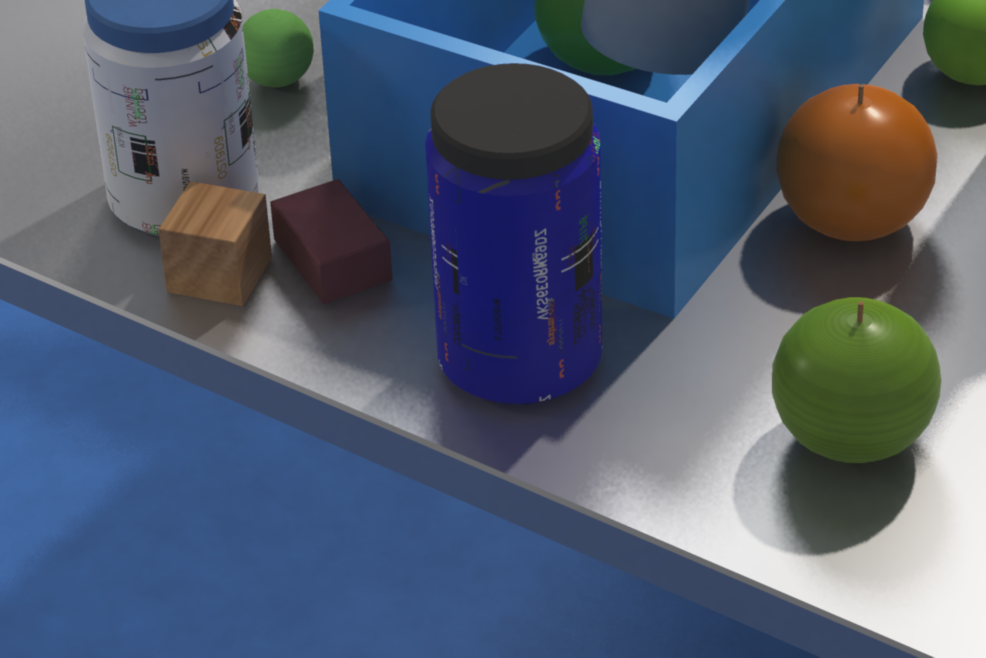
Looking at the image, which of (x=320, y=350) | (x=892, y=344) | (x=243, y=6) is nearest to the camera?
(x=892, y=344)

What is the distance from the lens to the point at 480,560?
2.450m

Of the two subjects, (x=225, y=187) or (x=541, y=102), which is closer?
(x=541, y=102)

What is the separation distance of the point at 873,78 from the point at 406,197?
28.1 cm

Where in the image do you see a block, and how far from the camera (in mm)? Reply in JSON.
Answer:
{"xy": [331, 241], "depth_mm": 1436}

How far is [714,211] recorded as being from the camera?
142.6 centimetres

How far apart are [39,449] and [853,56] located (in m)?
1.225

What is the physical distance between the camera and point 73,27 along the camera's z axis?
1638 mm

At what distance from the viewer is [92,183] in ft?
5.000

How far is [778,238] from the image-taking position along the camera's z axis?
1.470 metres

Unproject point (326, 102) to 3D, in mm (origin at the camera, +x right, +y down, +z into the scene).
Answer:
(-84, -115, 1463)

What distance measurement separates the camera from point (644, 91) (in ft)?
5.143

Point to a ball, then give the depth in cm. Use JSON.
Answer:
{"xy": [276, 48], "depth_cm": 155.7}

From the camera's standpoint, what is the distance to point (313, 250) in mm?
1431

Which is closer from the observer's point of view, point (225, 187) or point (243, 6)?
point (225, 187)

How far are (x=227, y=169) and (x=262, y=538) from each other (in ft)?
3.442

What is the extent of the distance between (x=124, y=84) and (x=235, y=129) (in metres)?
0.066

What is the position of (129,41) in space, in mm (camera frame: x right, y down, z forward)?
(-177, -140, 1407)

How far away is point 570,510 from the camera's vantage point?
132.6 centimetres
